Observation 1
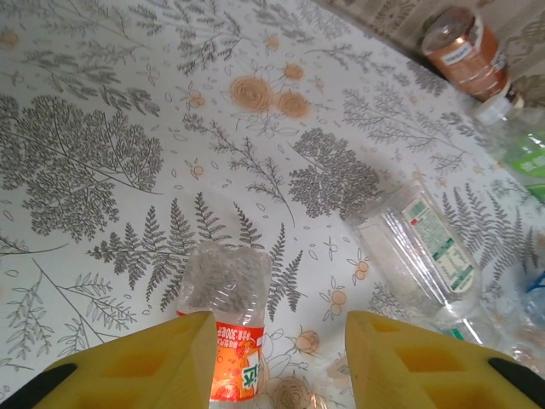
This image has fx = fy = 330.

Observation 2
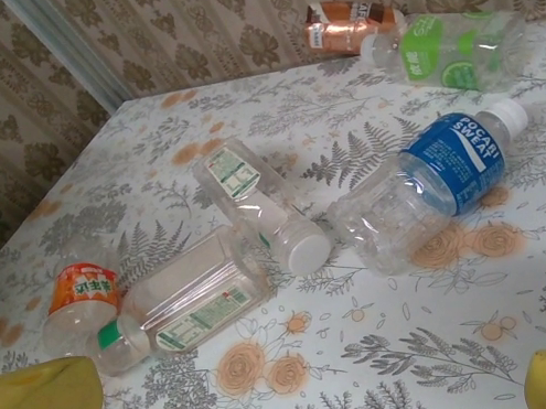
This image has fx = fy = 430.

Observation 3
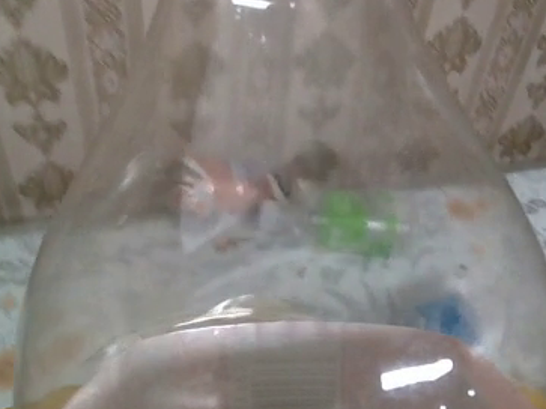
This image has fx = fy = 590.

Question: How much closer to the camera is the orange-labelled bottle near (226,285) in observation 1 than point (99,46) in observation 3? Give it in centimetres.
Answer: 31.0cm

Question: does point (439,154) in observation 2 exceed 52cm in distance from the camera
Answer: no

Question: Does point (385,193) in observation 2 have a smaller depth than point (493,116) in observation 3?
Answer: yes

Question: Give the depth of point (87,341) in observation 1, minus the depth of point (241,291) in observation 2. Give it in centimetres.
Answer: -11.6cm

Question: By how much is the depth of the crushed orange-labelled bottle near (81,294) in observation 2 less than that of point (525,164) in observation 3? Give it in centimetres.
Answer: 35.9cm

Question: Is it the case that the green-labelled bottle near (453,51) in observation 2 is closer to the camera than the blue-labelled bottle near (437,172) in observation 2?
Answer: no

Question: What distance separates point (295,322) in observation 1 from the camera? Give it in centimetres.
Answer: 25.9cm

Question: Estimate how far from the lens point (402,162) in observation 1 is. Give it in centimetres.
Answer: 34.3cm

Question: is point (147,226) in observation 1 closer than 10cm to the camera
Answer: no

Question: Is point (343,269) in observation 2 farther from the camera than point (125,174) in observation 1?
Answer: yes

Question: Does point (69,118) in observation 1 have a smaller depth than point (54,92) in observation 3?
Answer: yes

